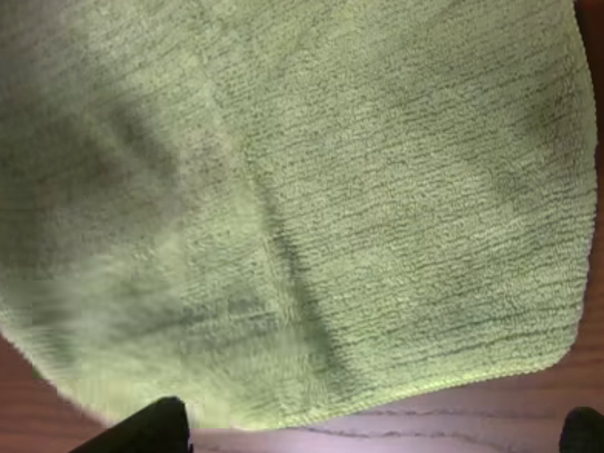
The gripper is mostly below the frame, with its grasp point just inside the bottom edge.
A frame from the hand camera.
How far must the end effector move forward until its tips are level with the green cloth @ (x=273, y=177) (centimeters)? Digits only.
14.4
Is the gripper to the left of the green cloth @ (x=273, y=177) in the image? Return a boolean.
False
